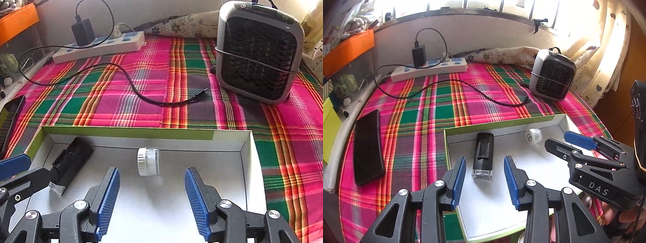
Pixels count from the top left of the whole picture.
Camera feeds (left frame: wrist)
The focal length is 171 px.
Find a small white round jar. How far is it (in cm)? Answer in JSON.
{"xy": [148, 161], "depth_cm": 14.9}
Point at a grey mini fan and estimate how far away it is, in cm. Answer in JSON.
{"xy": [257, 53], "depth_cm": 16.3}
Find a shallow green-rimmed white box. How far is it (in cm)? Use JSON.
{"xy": [124, 132], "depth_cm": 16.9}
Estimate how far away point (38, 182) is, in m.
0.113
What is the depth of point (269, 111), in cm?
19.7
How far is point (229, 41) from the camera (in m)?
0.176
